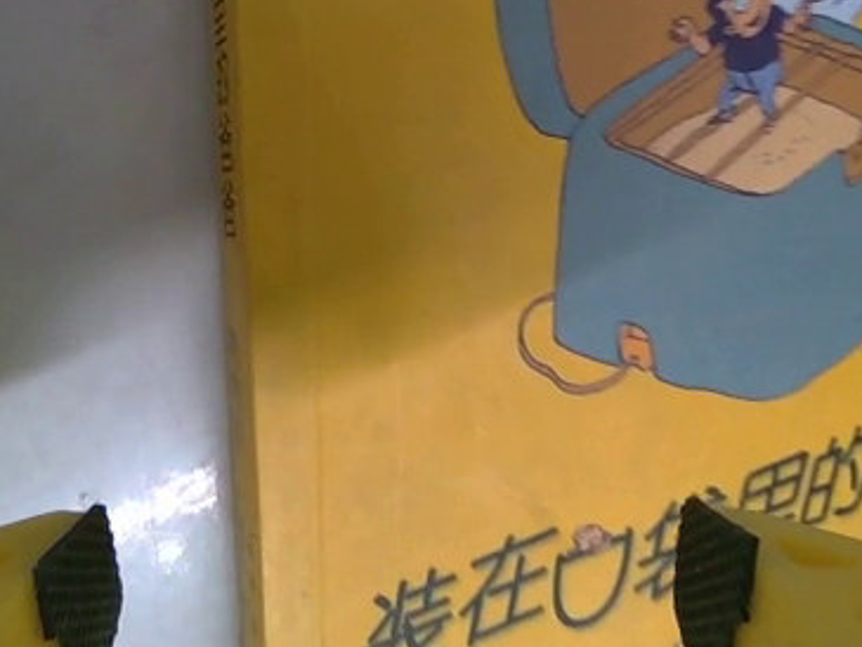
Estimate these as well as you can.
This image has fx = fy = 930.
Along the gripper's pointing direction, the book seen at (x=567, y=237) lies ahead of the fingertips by 4.2 centimetres.
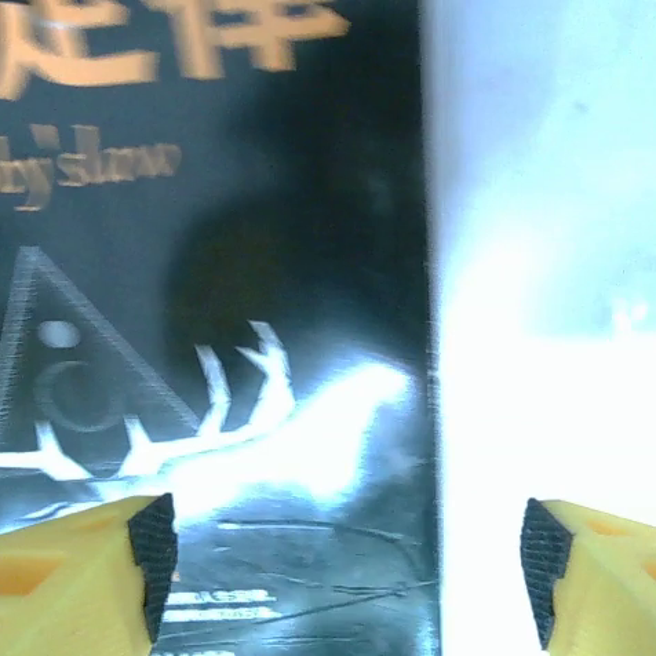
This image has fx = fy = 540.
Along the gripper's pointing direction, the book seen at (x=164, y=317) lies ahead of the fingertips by 2.7 centimetres.
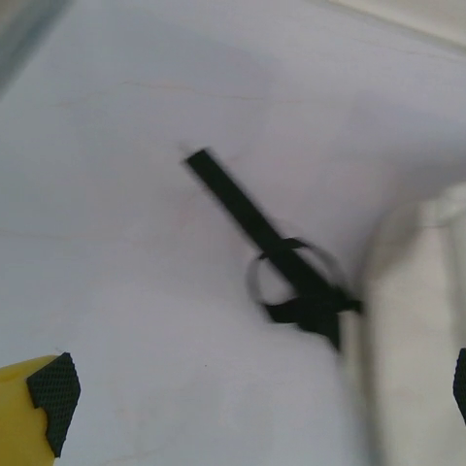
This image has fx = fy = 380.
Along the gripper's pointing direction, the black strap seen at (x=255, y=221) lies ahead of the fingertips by 21.1 centimetres.
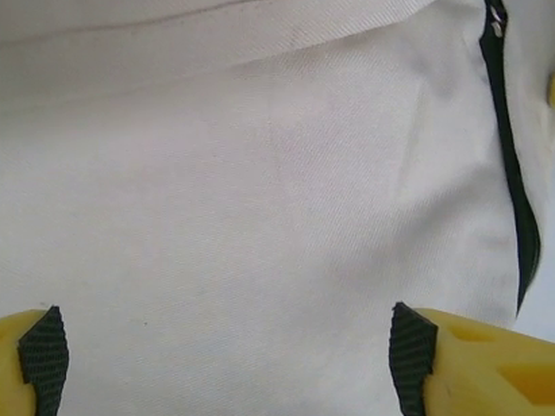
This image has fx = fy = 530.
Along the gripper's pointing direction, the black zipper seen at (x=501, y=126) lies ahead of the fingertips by 12.8 centimetres.
